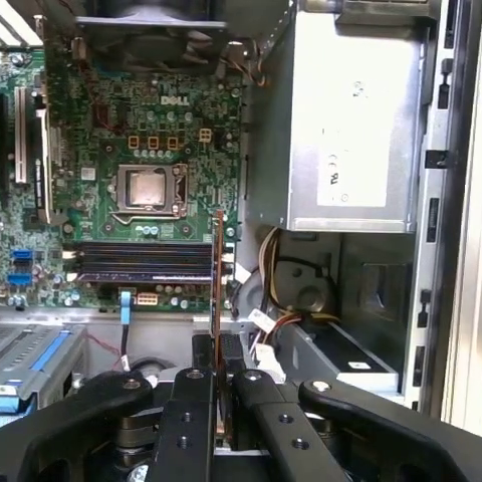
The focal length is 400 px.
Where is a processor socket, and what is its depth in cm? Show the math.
Pixel: (147, 191)
Endpoints: (111, 194), (187, 193)
Size in pixels = √((187 − 111)² + (194 − 193)²) = 76 px
Physical size ≈ 7.3 cm
Depth = focal length × physical size ÷ size in pixels = 400 × 7.3 ÷ 76 = 38.4 cm
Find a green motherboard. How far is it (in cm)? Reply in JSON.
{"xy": [142, 148], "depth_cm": 37.7}
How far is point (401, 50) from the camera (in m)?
0.235
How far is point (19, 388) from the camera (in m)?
0.263
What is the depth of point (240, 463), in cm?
8.4
